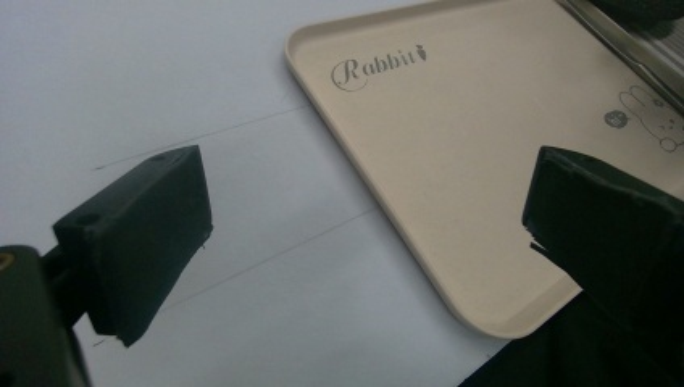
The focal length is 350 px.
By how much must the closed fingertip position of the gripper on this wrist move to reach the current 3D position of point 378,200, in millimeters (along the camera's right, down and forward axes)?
(18, 9, 114)

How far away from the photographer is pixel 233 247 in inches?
7.62

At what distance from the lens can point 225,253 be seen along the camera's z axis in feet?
0.62

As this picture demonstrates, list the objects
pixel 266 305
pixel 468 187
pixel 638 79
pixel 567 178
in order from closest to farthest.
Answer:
pixel 567 178 < pixel 266 305 < pixel 468 187 < pixel 638 79

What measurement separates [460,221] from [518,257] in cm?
4.4

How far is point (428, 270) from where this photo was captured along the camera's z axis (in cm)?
20.3

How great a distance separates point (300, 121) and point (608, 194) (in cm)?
20.3

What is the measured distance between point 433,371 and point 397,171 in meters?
0.12

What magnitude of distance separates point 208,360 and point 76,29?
0.24 meters

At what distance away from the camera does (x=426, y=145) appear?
259 millimetres

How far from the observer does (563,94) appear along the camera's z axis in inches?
12.83

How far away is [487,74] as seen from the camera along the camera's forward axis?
0.32 metres

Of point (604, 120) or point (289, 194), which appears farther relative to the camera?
point (604, 120)

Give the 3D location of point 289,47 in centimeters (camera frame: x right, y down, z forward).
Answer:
(-4.1, -11.4, 27.2)

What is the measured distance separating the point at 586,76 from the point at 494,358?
30.7cm

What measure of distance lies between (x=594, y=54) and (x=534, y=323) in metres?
0.33

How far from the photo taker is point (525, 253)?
0.756 ft

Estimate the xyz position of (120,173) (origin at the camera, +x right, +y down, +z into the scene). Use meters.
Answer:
(-0.128, -0.012, 0.201)

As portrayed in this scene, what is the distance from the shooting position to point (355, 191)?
22.8cm

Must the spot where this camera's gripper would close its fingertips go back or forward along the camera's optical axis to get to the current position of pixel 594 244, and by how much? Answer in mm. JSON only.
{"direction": "back", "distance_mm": 35}

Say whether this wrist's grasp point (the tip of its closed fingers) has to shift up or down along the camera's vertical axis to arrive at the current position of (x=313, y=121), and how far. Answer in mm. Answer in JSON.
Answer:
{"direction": "up", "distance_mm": 47}

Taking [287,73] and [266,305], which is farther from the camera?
[287,73]

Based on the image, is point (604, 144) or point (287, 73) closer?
point (287, 73)

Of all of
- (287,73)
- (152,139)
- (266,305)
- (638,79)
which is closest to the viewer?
(266,305)

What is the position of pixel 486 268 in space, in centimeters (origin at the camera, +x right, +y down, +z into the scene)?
(9.0, 4.7, 21.9)

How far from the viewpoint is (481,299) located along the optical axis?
8.19 inches

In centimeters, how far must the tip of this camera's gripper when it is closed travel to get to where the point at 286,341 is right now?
10.9
